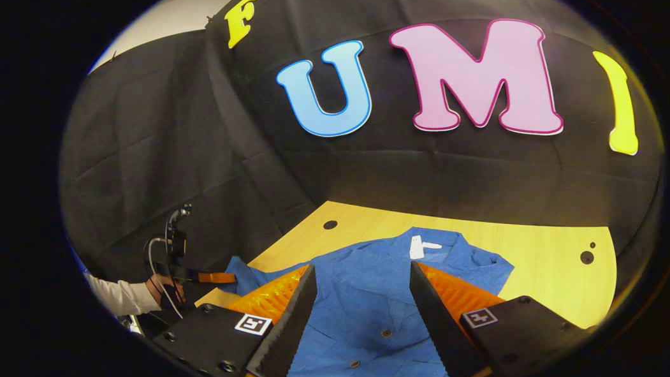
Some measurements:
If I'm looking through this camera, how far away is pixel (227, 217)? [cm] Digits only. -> 92.9
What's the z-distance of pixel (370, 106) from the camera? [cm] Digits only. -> 49.3
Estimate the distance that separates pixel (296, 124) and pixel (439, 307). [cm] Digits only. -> 70.3
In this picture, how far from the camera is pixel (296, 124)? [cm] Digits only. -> 67.2
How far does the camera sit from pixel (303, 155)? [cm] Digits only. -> 76.9
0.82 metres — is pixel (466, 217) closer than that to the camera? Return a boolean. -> True
